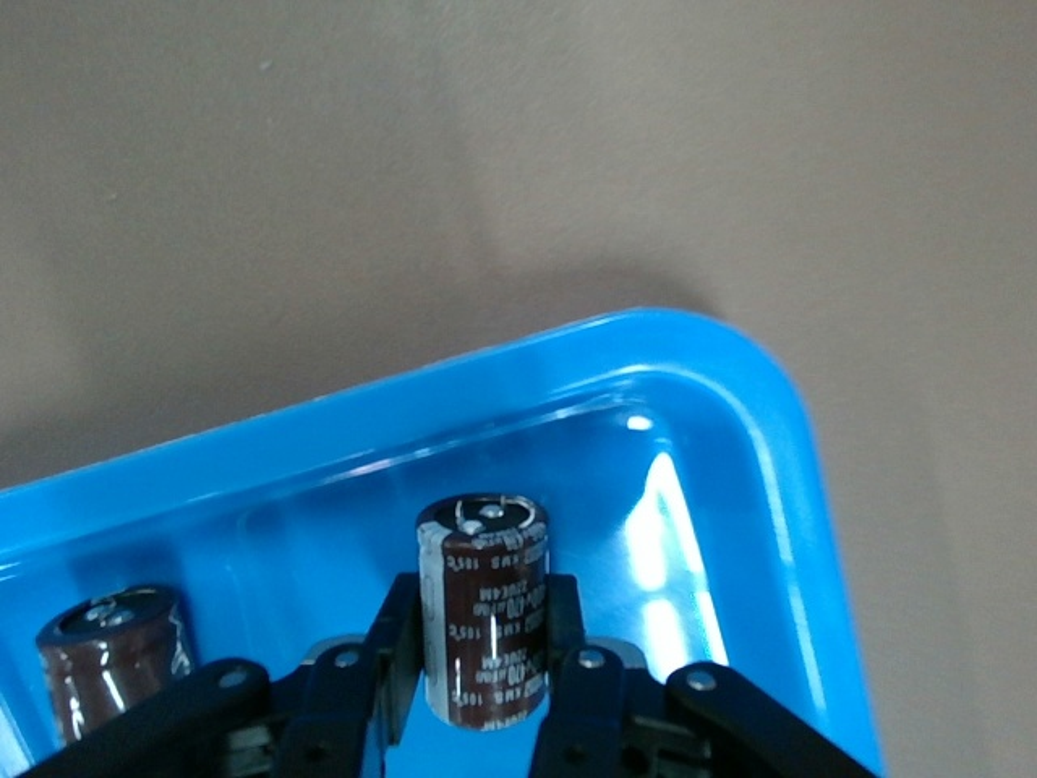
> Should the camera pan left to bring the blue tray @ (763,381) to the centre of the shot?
no
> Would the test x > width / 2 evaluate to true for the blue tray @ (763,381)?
yes
